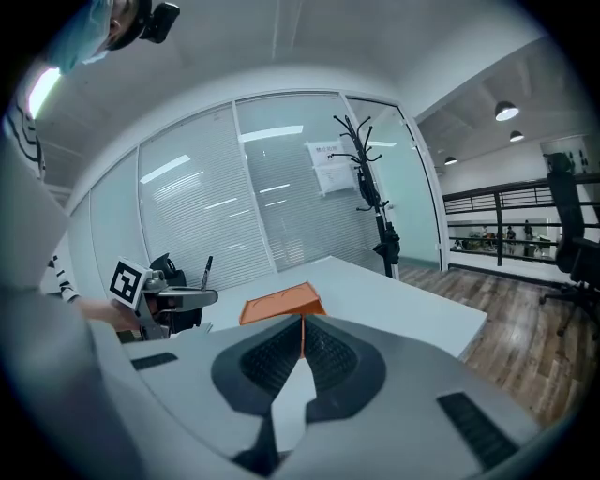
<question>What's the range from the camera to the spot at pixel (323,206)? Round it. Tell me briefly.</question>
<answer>Estimated at 112 cm.</answer>
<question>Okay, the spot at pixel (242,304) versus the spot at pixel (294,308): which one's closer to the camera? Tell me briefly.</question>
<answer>The spot at pixel (294,308).</answer>
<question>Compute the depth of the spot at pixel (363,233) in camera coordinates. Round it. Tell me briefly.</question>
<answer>Maybe 119 cm.</answer>
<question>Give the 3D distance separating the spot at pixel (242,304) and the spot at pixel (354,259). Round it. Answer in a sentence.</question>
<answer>It's about 94 cm.</answer>
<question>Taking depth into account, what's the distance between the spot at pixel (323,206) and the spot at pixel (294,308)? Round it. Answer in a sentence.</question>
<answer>I'd say 90 cm.</answer>
